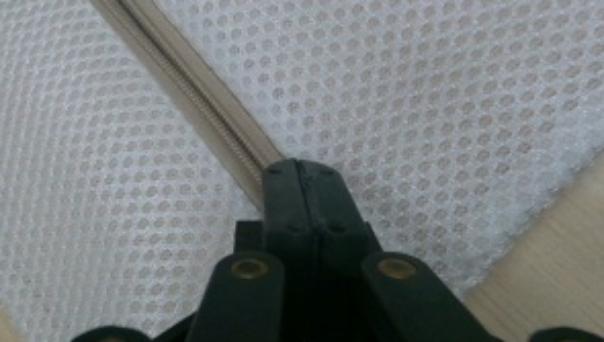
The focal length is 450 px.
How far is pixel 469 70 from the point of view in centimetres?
11.1

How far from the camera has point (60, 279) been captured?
0.120 meters

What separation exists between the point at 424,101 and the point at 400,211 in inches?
1.19

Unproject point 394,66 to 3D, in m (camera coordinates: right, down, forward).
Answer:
(0.023, -0.026, 0.114)

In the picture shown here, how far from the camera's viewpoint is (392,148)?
111 mm

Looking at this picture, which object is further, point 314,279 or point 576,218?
point 576,218

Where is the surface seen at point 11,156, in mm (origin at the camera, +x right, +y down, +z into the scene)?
(-88, -4, 126)

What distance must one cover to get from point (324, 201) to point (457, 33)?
59mm

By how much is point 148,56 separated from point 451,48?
81 mm

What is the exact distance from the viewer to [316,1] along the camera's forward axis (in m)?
0.118

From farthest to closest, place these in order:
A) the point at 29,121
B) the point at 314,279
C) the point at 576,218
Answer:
the point at 29,121, the point at 576,218, the point at 314,279

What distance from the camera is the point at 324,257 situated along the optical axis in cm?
7.5

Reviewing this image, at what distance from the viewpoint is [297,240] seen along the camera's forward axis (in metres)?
0.076

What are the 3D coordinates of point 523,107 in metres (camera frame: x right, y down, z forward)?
(0.051, -0.015, 0.108)

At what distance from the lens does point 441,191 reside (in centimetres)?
10.8

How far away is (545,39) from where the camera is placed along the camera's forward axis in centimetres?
11.0

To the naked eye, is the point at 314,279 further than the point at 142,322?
No

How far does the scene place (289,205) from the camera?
0.083 m

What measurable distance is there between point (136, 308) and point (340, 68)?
0.084 metres

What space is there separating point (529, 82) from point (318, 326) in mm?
77

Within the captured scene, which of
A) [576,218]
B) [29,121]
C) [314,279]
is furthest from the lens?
[29,121]

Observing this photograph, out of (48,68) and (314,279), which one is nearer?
(314,279)

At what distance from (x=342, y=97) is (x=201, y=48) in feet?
0.136
